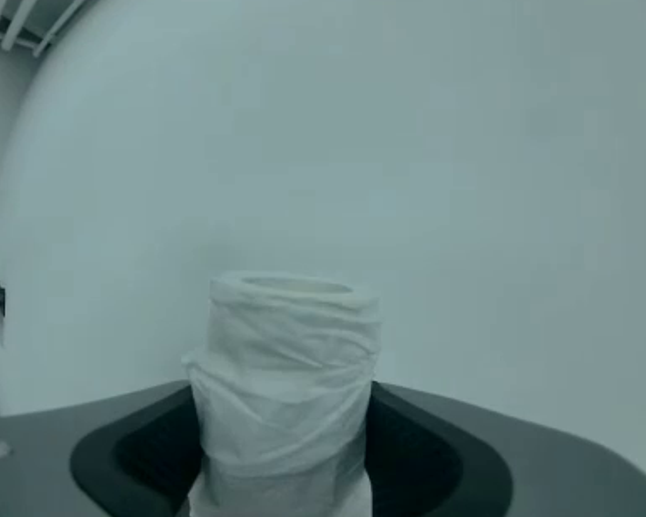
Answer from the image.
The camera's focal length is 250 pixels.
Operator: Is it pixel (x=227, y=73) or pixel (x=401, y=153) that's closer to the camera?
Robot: Pixel (x=401, y=153)
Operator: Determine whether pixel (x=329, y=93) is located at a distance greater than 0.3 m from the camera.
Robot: No
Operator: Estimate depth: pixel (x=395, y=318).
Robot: 0.172 m
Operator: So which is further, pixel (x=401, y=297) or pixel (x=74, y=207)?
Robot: Pixel (x=74, y=207)
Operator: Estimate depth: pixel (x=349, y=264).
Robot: 0.185 m
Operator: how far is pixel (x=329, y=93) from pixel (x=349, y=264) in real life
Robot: 0.156 m
